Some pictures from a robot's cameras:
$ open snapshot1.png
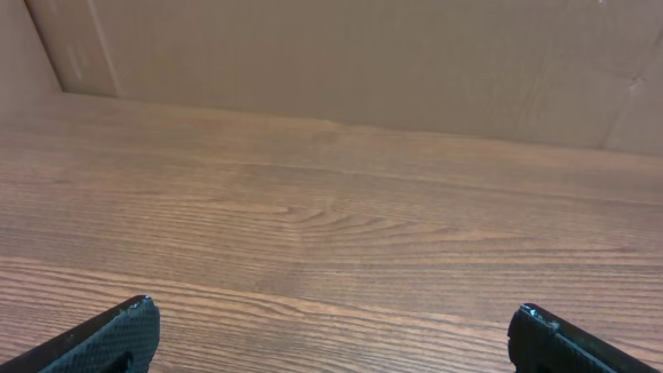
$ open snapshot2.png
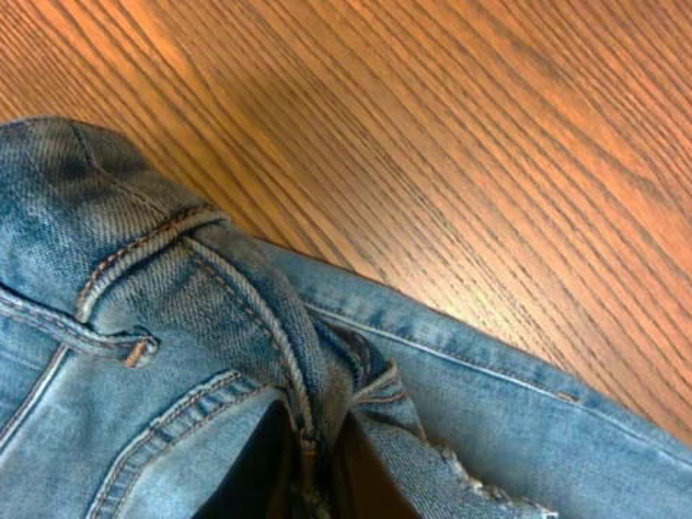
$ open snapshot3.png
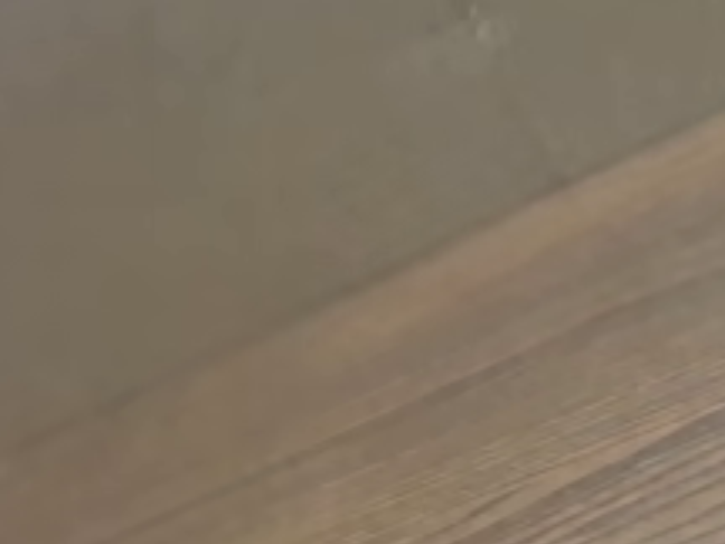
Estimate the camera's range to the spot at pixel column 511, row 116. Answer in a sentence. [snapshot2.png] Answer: It's about 219 mm away.
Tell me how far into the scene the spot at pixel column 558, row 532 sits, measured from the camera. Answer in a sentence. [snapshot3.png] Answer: The depth is 388 mm.
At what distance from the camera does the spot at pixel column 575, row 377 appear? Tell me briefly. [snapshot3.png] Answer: Maybe 463 mm.
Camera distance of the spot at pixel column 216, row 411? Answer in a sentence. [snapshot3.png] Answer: It's roughly 654 mm from the lens.
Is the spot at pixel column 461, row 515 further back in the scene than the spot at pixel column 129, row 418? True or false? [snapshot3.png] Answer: False.
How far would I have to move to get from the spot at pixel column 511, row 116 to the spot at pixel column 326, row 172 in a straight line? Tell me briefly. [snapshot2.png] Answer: Close to 88 mm.
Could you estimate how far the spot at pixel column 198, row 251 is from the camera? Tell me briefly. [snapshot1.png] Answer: 346 mm, roughly.
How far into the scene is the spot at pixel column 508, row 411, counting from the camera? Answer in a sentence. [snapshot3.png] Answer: Its depth is about 473 mm.
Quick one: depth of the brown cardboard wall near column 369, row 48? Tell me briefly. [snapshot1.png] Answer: Estimated at 548 mm.
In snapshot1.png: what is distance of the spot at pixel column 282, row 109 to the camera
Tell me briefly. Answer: Estimated at 623 mm.
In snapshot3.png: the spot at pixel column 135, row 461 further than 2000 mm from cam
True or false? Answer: False.
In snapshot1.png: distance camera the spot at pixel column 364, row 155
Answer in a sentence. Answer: I'd say 526 mm.
